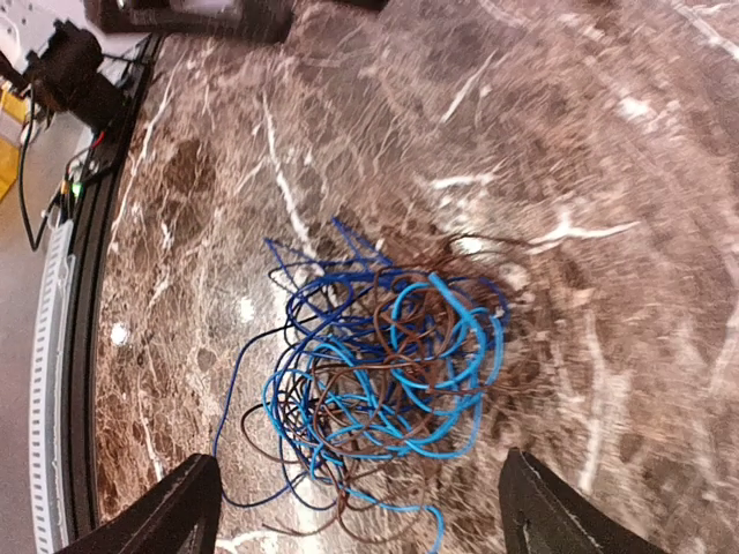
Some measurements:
Work out how far the point at 427,403 is from the camera's viewpoint. Measure in metres.
Approximately 0.194 meters.
Given the point at 202,188 and the point at 430,315, return the one farther from the camera.
The point at 202,188.
How far from the camera would you say the point at 345,352 is in metres?
Approximately 0.191 meters.
Give me the range from the camera to the point at 584,60. Measure in metres.
Approximately 0.239 meters.
Estimate the distance between the camera and the point at 90,504. Measure in metres.
Approximately 0.237 meters.
How far into the scene is the point at 122,374, counting from the camera in metres?
Approximately 0.268 meters.
